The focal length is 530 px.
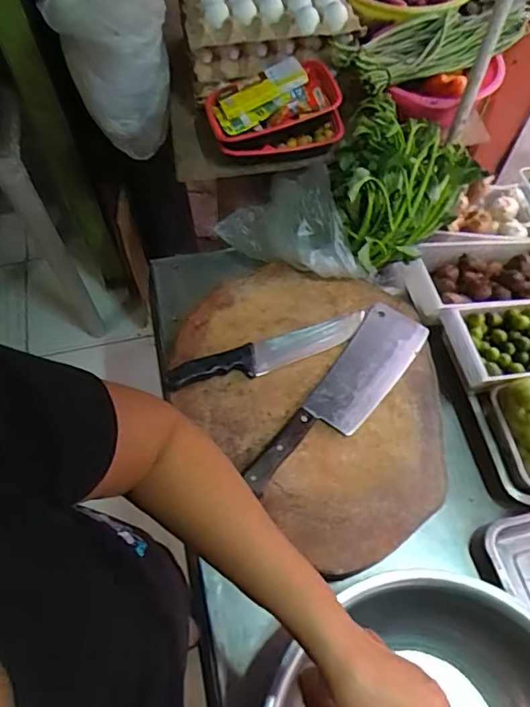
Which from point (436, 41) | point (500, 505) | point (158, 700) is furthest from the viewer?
point (436, 41)

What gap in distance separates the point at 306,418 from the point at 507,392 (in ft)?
0.961

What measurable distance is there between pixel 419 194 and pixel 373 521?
47.1cm

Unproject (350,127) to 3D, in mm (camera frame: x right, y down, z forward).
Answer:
(138, -364, 856)

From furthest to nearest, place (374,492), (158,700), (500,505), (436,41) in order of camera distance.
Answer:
(436,41), (500,505), (374,492), (158,700)

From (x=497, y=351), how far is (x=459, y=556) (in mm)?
295

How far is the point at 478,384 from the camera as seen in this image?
30.05 inches

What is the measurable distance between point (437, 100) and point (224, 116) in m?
0.347

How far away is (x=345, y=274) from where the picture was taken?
822mm

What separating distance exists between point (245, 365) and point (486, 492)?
15.86 inches

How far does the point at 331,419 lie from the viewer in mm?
731

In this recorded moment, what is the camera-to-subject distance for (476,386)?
76.9 cm

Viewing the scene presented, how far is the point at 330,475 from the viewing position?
706 millimetres

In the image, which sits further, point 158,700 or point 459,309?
point 459,309

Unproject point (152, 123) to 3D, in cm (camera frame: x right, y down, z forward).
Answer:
(-20.5, -41.9, 97.0)

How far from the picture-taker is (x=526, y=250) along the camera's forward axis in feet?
2.953

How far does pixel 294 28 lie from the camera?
0.843 metres

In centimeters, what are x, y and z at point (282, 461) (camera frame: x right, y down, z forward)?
(2.3, 14.1, 69.6)

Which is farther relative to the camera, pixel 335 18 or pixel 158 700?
pixel 335 18

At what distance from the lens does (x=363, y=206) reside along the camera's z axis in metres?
0.811

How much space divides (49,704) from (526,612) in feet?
1.666

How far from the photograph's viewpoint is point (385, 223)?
0.799 meters
